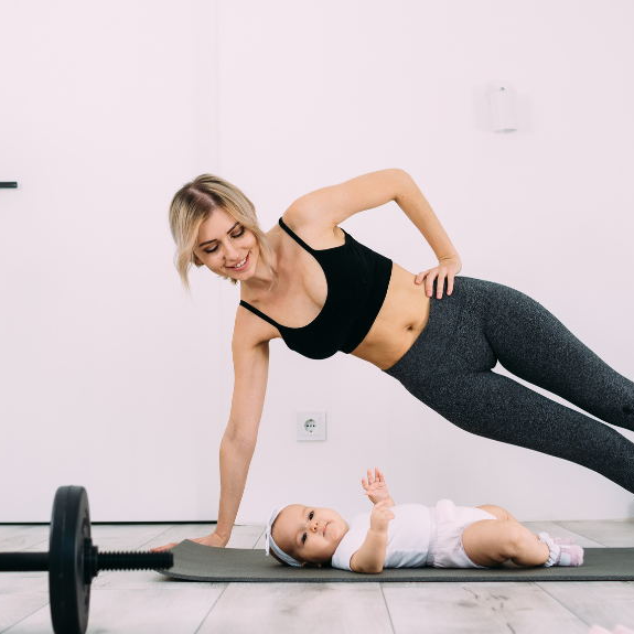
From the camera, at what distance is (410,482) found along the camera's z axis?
261 cm

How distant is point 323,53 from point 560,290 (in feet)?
4.02

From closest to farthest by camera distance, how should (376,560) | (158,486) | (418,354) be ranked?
(376,560) < (418,354) < (158,486)

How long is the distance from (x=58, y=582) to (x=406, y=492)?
5.87 ft

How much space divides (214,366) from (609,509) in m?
1.50

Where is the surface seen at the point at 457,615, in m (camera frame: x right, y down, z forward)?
(0.23, 0.49, 1.20)

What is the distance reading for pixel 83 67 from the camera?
277 cm

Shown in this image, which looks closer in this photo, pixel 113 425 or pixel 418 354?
pixel 418 354

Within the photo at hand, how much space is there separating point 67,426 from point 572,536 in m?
1.75

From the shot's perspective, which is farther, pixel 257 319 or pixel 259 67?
pixel 259 67

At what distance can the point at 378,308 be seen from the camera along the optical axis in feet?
5.83

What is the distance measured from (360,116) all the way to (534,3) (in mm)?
762

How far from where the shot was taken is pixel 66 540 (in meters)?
0.96

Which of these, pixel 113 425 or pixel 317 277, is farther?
pixel 113 425

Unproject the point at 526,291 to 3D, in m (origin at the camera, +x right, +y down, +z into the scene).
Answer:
(0.74, -0.09, 2.68)

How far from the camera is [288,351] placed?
2637 mm

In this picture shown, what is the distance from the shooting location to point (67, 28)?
2.78 m

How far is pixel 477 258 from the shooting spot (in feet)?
8.88

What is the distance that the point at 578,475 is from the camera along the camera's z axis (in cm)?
265

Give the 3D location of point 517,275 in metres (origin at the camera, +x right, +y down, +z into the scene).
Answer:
(0.72, -0.15, 2.71)

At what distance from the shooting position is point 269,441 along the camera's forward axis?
261 centimetres

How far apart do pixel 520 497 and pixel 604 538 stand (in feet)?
1.52

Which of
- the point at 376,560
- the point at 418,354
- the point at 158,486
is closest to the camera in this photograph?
the point at 376,560
